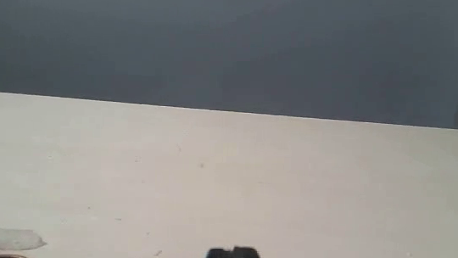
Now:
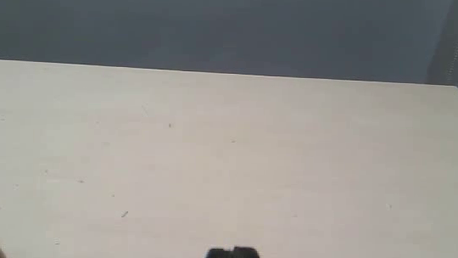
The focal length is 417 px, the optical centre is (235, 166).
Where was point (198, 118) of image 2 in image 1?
[227, 159]
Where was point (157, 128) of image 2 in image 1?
[189, 168]
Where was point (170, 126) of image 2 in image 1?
[201, 166]
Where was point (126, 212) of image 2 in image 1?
[159, 251]
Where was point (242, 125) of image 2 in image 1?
[269, 167]
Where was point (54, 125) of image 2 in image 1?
[95, 163]
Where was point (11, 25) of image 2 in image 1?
[56, 62]
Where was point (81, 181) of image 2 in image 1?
[119, 219]
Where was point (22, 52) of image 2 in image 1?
[65, 85]
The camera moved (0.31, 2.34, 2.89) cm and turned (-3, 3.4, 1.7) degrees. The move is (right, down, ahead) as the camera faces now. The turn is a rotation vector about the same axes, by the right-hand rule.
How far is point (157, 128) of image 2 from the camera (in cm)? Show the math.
Same point in image 1: (189, 168)
Lens distortion: small
Without the rotation = (189, 168) rotated by (3, -3.4, -1.7) degrees = (163, 148)
Disparity in y = 148 - 128 = 20 px
Pixels from centre = 148 - 166 = -18 px
Depth = (focal length * move down - pixels from centre * move ahead) / disparity = (417 * 2.34 - (-18) * 2.89) / 20 = (975.78 - (-52.02)) / 20 = 1027.8 / 20 = 51.4 cm
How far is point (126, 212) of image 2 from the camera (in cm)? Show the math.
Same point in image 1: (159, 251)
Lens distortion: small
Without the rotation = (159, 251) rotated by (3, -3.4, -1.7) degrees = (136, 232)
Disparity in y = 232 - 212 = 20 px
Pixels from centre = 232 - 166 = 66 px
Depth = (focal length * move down - pixels from centre * move ahead) / disparity = (417 * 2.34 - 66 * 2.89) / 20 = (975.78 - 190.74) / 20 = 785.04 / 20 = 39.3 cm
